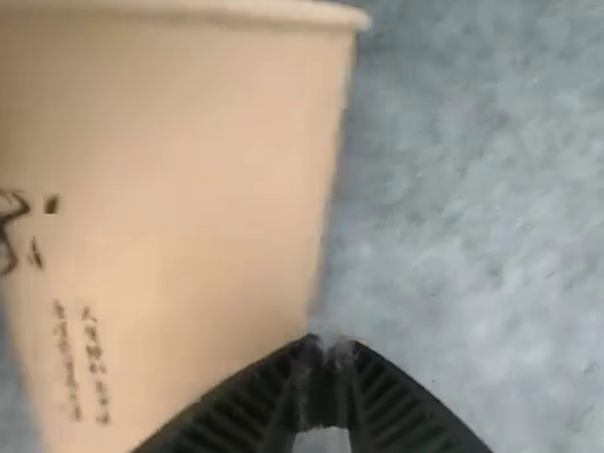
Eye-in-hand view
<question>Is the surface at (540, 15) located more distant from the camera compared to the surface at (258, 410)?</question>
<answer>yes</answer>
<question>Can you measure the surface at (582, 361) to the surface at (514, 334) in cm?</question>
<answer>about 2.9 cm</answer>
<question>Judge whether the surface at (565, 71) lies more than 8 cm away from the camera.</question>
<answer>yes</answer>
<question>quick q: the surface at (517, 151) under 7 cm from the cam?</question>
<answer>no</answer>
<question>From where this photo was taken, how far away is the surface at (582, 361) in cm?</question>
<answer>about 19.2 cm</answer>
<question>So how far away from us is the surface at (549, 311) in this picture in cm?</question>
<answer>about 18.6 cm</answer>
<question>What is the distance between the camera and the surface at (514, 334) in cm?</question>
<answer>about 18.4 cm</answer>
